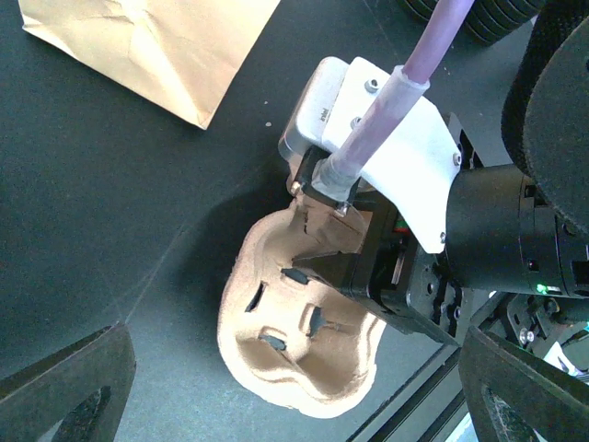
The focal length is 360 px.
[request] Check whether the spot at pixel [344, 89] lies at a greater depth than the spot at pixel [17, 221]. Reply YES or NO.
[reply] NO.
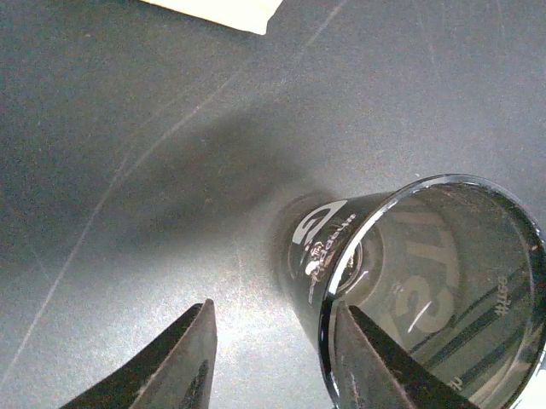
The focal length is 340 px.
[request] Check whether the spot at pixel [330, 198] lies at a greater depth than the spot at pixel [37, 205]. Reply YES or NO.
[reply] YES.
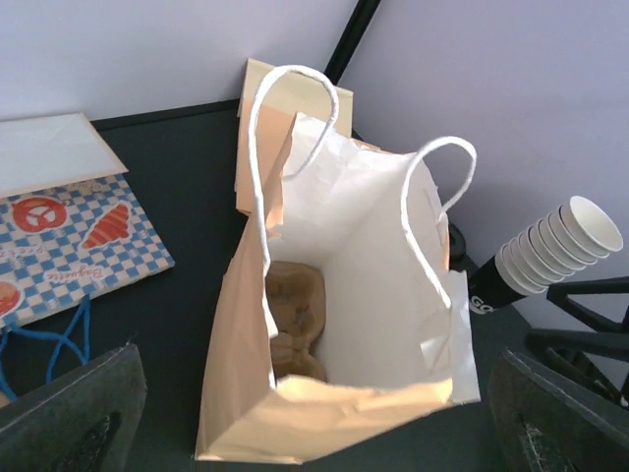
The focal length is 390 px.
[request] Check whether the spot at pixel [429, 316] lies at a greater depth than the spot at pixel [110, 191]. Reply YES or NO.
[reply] NO.
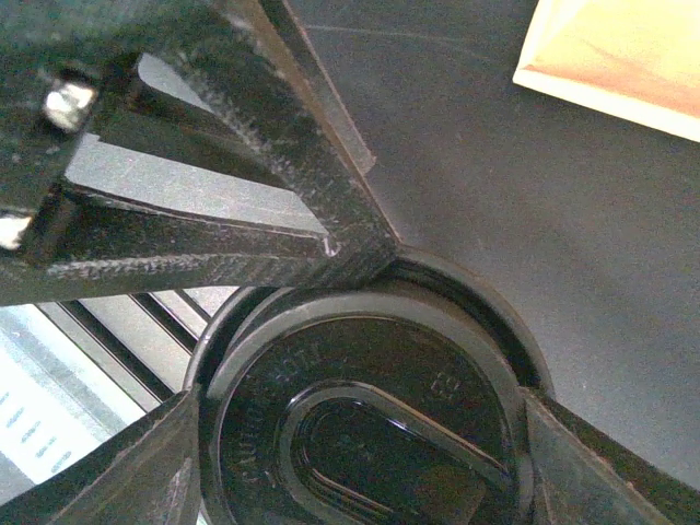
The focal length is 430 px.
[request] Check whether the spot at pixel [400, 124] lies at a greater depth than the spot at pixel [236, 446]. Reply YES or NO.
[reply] YES.
